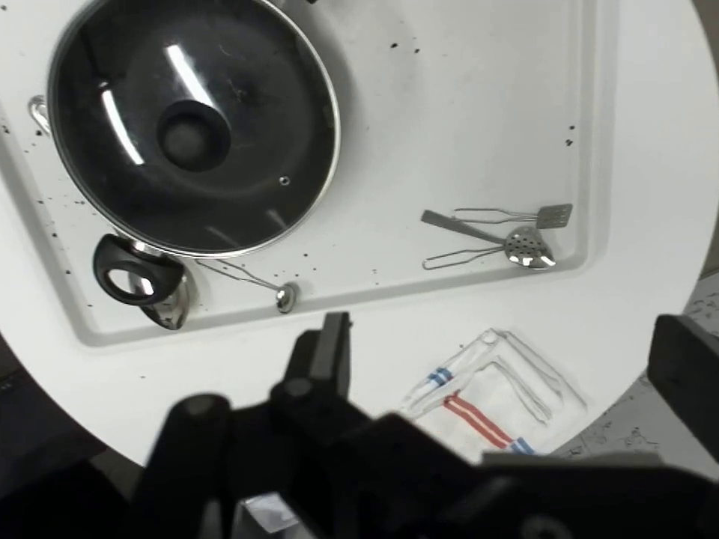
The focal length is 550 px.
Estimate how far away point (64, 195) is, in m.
0.594
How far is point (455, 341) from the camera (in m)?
0.676
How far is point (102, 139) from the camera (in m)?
0.542
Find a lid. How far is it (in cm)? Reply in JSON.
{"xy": [267, 97], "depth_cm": 55.8}
